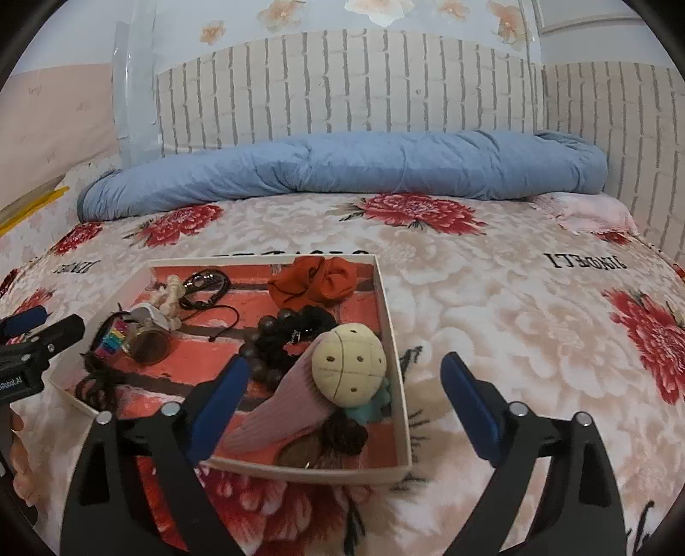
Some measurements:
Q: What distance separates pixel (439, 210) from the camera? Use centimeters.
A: 53.5
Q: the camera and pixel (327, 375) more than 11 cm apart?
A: Yes.
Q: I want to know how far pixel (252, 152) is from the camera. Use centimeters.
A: 64.5
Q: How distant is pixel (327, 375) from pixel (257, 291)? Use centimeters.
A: 18.2
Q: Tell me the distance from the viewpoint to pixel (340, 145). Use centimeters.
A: 65.9
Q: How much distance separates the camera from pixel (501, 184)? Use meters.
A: 0.587
